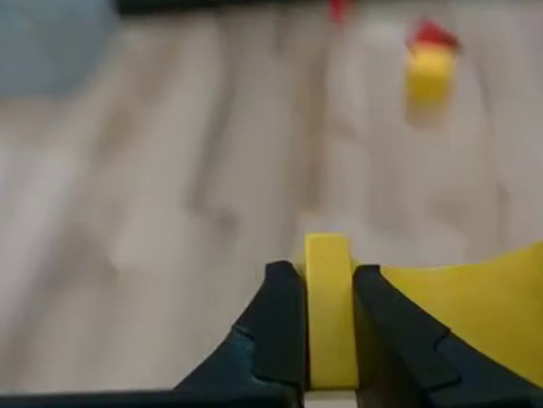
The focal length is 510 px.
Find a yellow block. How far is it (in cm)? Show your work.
Pixel: (327, 247)
Endpoints: (327, 234), (332, 387)
Span in pixels = √((332 − 327)² + (387 − 234)²) = 153 px
True span ≈ 3.0 cm
Depth = focal length × true span / span in pixels = 510 × 3.0 / 153 = 10.0 cm
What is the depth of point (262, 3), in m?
0.547
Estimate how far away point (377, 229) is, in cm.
33.3
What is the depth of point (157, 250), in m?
0.351
